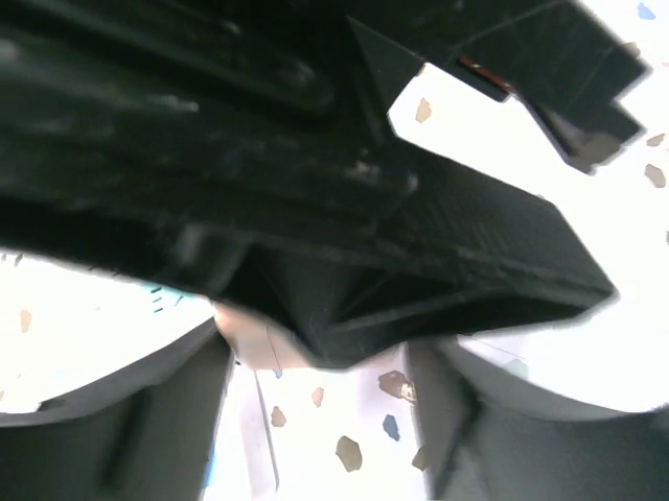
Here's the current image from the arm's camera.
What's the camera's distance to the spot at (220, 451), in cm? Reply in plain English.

The camera is separated from the spot at (220, 451) by 21.6cm.

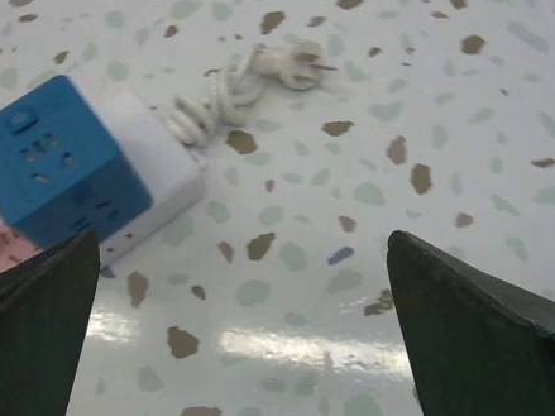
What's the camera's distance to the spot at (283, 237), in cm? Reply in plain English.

The camera is separated from the spot at (283, 237) by 29.1cm.

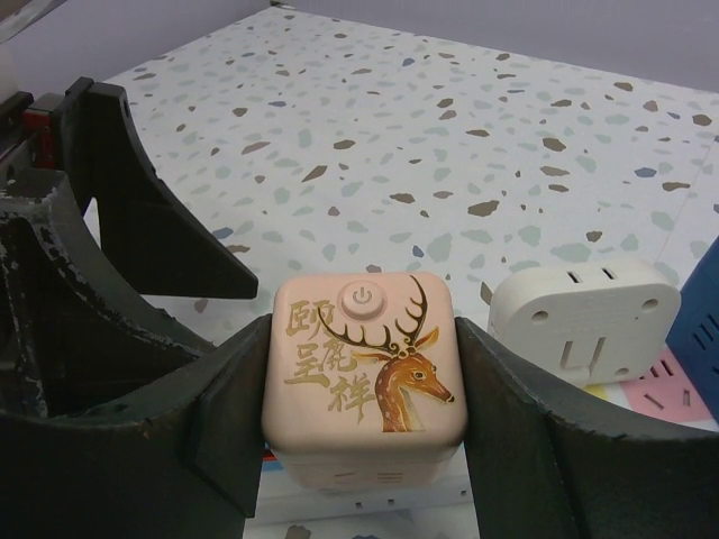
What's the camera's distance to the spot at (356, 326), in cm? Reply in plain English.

The camera is separated from the spot at (356, 326) by 13.1cm.

